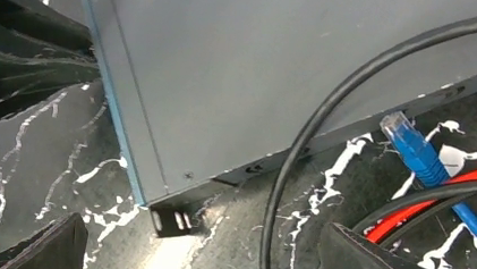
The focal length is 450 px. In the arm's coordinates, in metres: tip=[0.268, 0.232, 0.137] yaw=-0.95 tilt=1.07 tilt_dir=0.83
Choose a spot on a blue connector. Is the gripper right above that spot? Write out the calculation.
Blue connector: pixel (418, 153)
Spot straight below the gripper: (266, 237)
Error right in the image ≈ 0.078 m
Error up in the image ≈ 0.038 m
Image right, in the arm's axes = (cos(yaw), sin(yaw)) = (cos(-0.95), sin(-0.95)) = (0.582, -0.813)
Image up, in the arm's axes = (-sin(yaw), cos(yaw)) = (0.813, 0.582)
Move = error right × image right + error up × image up = 0.078 × (0.582, -0.813) + 0.038 × (0.813, 0.582) = (0.076, -0.041) m
Goal = tip + move = (0.268, 0.232) + (0.076, -0.041) = (0.344, 0.191) m
Length of the move = √(0.076² + (-0.041)²) = 0.086 m
Lined up (within 0.02 m)? 0.086 ≥ 0.02, so no
